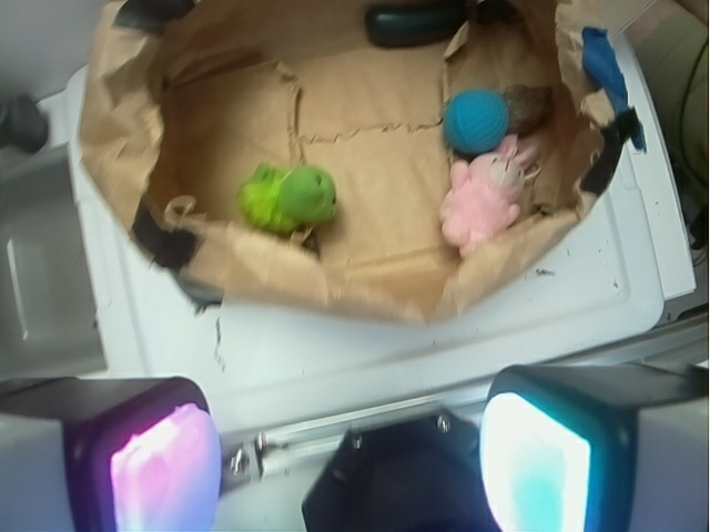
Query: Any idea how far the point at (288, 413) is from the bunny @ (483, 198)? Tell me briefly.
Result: About 19.5 centimetres apart.
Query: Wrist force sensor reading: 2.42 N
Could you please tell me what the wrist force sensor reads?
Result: 2.42 N
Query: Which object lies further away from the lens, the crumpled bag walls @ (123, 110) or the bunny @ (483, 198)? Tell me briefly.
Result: the bunny
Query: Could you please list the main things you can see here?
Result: I can see a green toy, a pink bunny toy, a blue textured ball, a dark rounded object, a brown paper bag, a white surface and two gripper fingers.
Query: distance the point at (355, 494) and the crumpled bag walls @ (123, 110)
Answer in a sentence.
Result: The distance is about 25.9 centimetres.
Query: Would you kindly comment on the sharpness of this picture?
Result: Somewhat soft and hazy.
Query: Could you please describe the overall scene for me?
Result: The camera looks down at an open brown paper bag or paper-lined container resting on a white surface, with a few small objects inside it. Among them are a green toy, a pink bunny toy and a blue ball. Two gripper fingers with glowing pink and cyan areas show at the bottom of the view.
